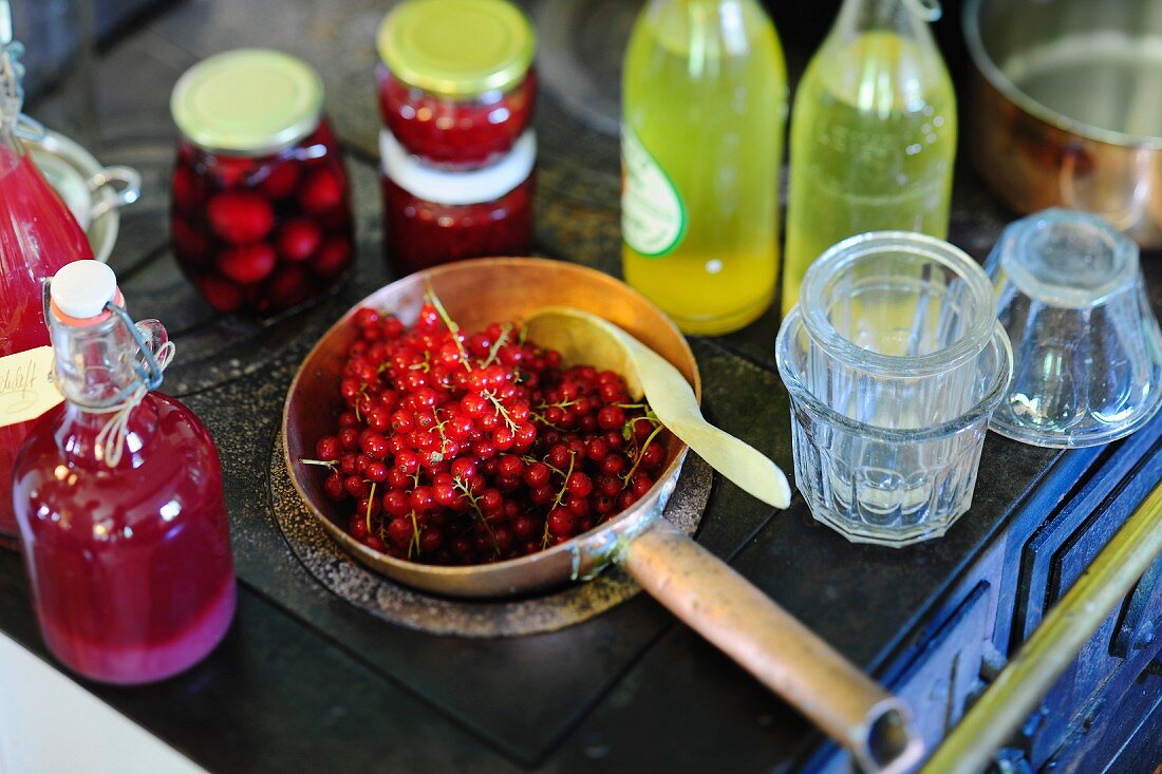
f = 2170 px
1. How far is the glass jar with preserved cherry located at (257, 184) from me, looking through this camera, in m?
1.033 metres
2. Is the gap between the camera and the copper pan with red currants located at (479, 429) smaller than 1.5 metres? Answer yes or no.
yes
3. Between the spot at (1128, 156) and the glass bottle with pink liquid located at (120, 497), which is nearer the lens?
the glass bottle with pink liquid located at (120, 497)
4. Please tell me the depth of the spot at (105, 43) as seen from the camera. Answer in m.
1.277 metres
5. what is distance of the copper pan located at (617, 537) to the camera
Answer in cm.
91.0 centimetres
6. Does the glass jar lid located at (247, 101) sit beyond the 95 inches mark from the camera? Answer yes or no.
no
